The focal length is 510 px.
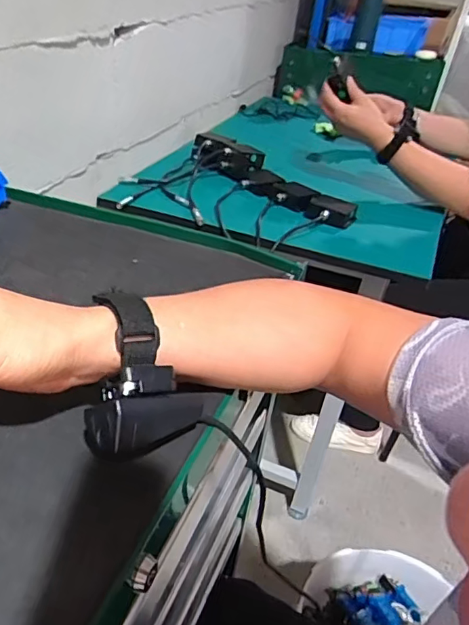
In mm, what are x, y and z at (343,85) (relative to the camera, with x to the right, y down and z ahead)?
(194, -411, 1031)

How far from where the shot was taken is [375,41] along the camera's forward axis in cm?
168.0

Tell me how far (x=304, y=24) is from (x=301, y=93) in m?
0.518

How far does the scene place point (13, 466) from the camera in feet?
0.954

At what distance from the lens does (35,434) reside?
31.2 centimetres

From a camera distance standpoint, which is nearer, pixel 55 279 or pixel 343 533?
pixel 55 279

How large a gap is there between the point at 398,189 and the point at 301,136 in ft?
1.194

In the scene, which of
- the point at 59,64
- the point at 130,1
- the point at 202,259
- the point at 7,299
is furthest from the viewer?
the point at 130,1

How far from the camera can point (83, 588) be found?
0.237 meters

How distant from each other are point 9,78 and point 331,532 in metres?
1.208

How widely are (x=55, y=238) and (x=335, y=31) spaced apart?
1460 millimetres

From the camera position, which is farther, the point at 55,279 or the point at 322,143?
the point at 322,143

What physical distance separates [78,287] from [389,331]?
0.285 meters

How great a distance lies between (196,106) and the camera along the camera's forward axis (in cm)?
130.0

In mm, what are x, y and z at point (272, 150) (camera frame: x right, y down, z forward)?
(80, -370, 1264)

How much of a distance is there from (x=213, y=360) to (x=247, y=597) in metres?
0.475

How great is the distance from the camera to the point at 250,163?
1.113 meters

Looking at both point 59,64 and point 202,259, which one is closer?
point 202,259

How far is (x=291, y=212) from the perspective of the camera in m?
0.985

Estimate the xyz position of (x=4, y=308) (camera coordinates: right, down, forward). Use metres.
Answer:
(-0.121, -0.002, 0.256)

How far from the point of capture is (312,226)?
3.098ft

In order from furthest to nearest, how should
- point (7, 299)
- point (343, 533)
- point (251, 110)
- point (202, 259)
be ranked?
point (251, 110) → point (343, 533) → point (202, 259) → point (7, 299)

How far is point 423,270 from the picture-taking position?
2.820ft
